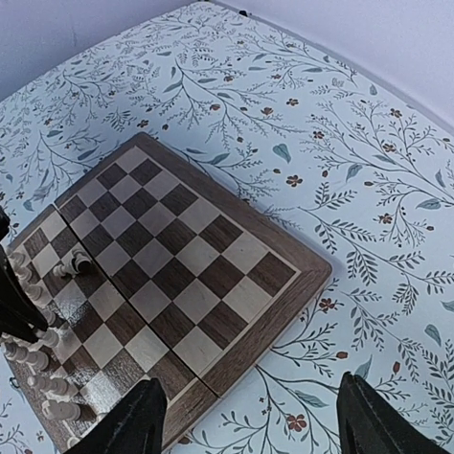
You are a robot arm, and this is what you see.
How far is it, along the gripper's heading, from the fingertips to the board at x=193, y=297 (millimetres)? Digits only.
156
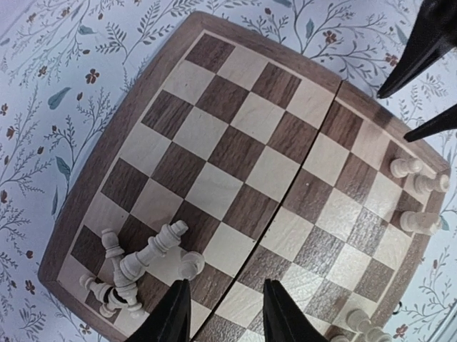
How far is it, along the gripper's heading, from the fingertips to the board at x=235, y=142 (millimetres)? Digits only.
98
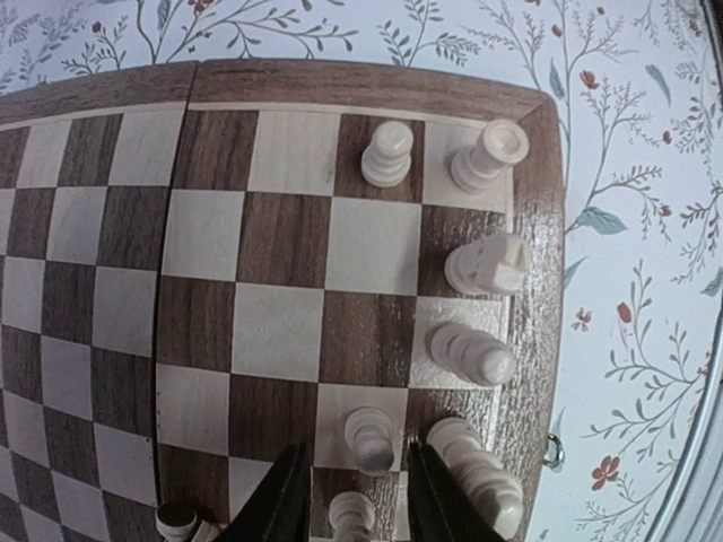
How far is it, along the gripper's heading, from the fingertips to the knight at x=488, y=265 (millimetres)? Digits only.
22
